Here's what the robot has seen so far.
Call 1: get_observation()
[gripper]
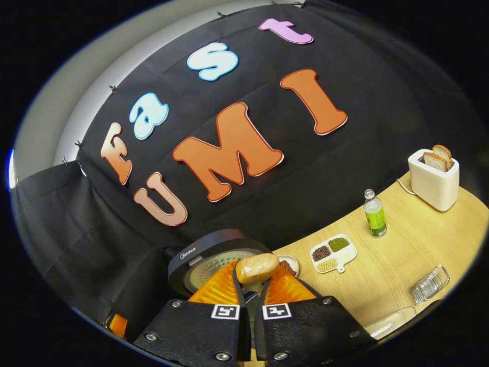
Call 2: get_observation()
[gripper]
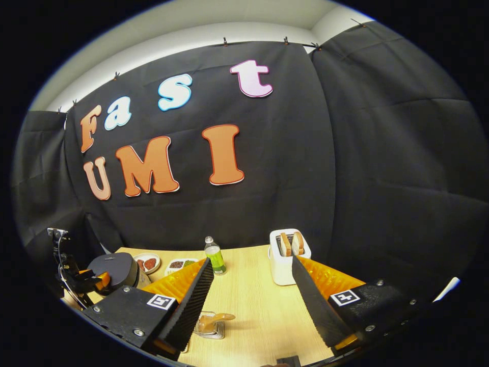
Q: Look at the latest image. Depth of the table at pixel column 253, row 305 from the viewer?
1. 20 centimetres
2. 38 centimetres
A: 2
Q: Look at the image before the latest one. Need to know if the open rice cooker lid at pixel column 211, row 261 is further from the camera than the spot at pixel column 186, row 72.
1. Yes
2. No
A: 2
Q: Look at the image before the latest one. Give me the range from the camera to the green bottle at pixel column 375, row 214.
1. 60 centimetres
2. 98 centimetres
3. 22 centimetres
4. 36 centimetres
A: 4
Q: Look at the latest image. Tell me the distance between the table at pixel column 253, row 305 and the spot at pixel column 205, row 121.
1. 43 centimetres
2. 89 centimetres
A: 2
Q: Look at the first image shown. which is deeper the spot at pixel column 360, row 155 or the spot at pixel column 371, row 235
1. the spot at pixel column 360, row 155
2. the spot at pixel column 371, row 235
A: 1
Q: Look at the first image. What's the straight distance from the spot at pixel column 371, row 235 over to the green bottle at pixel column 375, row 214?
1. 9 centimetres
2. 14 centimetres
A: 2
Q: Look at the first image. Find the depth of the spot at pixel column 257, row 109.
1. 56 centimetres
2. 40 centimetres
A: 1
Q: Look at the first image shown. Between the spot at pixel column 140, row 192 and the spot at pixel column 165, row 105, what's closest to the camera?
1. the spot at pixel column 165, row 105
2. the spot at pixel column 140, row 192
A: 1
